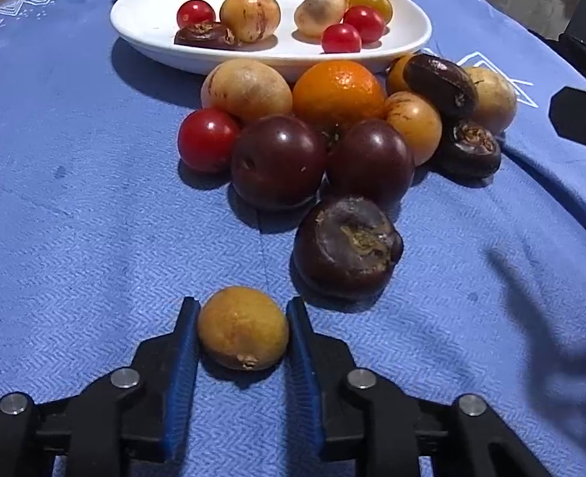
Q: For this image, determine the depth of the blue tablecloth at 19,195. (Unit: inches) Round it. Answer in a sentence.
A: I'd say 6 inches.
Q: Which of point 432,122 or the small yellow fruit at 243,329 is the shorter distance from the camera? Answer in a sentence.
A: The small yellow fruit at 243,329 is closer.
Q: Estimate the camera's range to point 74,60. (Unit: inches) Round it. Tell me briefly.
A: Roughly 9 inches.
Q: How far off is point 54,355 from the small yellow fruit at 243,329? (Unit: inches) Round it. Tell me briefly.
A: Just about 3 inches.
Q: What is the distance between the camera and point 163,88? (Unit: inches) Round it. Tell me briefly.
A: 8 inches from the camera.
